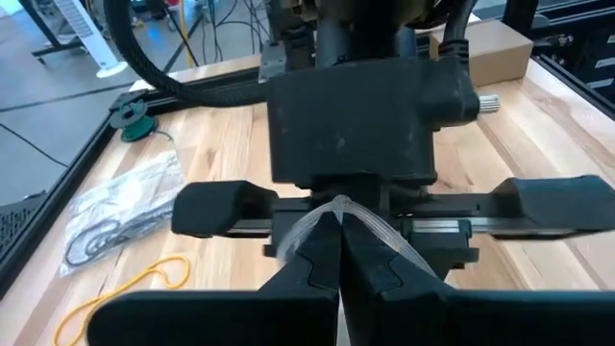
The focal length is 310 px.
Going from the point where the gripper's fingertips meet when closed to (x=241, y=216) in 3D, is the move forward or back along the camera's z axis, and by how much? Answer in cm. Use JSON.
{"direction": "forward", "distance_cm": 3.5}

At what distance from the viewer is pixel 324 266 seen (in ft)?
0.22

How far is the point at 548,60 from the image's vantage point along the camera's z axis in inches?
18.73

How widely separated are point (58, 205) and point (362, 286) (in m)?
0.52

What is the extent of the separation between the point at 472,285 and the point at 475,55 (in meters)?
0.33

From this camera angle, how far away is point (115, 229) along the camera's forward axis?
1.246 feet

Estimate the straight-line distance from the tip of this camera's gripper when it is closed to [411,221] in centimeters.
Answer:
4.2

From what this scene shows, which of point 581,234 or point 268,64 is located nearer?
point 581,234

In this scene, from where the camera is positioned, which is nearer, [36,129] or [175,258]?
[175,258]

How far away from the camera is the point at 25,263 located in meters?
0.38

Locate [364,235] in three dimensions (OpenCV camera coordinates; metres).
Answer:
(0.015, 0.017, 0.086)

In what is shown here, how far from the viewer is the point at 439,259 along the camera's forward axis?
12.4 centimetres

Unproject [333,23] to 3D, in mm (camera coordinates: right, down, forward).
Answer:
(11, -71, 144)

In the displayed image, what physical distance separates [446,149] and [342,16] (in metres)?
0.29

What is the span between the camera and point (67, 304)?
323mm

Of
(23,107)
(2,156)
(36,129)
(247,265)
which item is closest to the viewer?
(247,265)

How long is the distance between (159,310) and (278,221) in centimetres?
10.7

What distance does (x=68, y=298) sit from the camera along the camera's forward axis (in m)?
0.33

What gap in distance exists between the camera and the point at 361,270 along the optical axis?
0.07 m

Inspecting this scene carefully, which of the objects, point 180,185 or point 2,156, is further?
point 2,156

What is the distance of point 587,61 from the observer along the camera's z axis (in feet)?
1.79

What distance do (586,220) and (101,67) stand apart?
3896 millimetres

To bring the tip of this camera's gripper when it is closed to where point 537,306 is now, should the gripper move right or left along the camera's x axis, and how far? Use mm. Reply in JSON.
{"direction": "right", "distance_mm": 16}

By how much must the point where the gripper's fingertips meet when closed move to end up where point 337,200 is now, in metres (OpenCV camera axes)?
(0.001, -0.009, 0.017)

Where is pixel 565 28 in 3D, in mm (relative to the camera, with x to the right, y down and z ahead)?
(427, -246, 514)

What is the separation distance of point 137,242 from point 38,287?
113 millimetres

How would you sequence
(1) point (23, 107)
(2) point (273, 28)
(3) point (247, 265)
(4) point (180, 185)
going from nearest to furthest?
1. (3) point (247, 265)
2. (4) point (180, 185)
3. (2) point (273, 28)
4. (1) point (23, 107)
